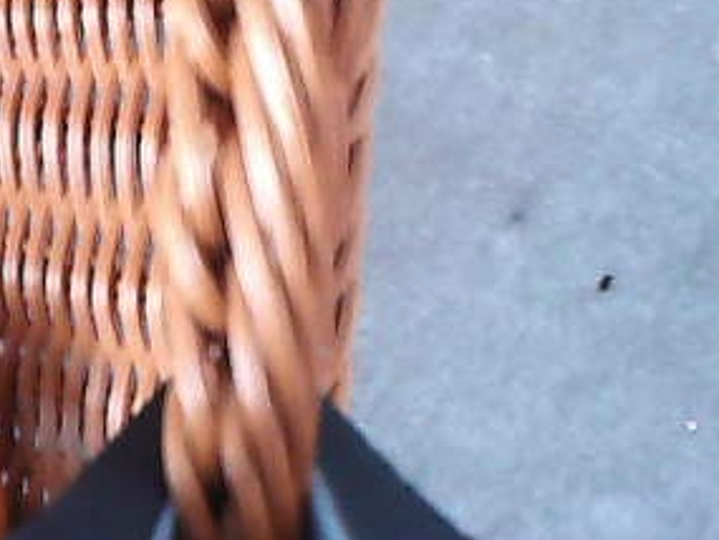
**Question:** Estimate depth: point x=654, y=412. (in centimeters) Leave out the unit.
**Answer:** 26.4

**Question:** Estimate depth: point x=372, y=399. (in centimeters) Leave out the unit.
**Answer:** 28.1

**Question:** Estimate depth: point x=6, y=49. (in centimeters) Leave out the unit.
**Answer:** 19.5

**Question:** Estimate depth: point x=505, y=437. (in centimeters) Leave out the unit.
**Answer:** 27.3

